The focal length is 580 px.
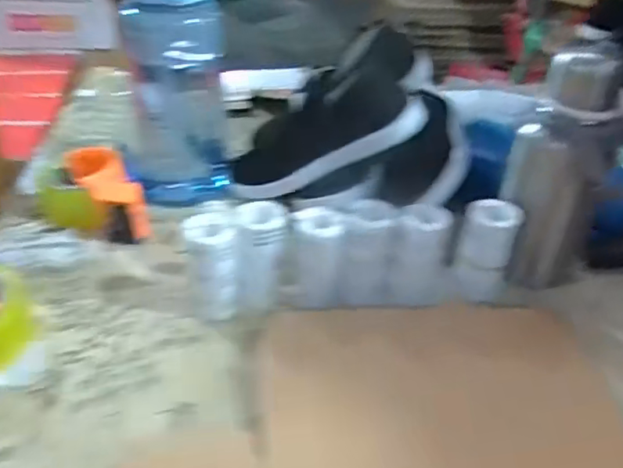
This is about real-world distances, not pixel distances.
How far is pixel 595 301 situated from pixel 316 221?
0.313 m

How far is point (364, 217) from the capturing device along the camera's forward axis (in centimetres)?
53.2

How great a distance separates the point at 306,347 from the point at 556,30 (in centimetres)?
122.0

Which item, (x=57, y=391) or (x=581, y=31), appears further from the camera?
(x=581, y=31)

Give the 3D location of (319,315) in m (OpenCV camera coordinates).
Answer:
(0.008, 0.077, 0.541)

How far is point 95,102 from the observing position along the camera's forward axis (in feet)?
3.233

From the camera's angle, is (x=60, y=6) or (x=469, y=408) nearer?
(x=469, y=408)

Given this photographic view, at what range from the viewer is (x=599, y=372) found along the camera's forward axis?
0.505 m

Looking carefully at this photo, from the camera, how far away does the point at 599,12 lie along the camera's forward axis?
151.7 centimetres

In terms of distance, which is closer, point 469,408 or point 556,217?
point 469,408

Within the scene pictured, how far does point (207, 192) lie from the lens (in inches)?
28.49

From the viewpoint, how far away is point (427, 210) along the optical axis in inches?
21.44

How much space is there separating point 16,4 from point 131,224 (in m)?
1.082

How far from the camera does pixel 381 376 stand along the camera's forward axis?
1.747ft

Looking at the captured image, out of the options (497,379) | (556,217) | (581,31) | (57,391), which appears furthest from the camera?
(581,31)

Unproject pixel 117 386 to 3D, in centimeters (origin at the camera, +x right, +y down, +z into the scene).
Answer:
(-16.5, 13.0, 49.1)

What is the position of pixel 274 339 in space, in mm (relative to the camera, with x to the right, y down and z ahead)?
(-34, 95, 523)

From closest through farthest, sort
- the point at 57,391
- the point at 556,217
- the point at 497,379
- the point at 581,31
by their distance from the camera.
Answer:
the point at 57,391 < the point at 497,379 < the point at 556,217 < the point at 581,31

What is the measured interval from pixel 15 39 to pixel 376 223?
52.49 inches

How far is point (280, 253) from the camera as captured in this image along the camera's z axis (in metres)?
0.553

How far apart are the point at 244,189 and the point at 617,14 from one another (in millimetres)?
1254

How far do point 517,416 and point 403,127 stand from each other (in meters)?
0.310

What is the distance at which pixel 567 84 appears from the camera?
52.1 centimetres
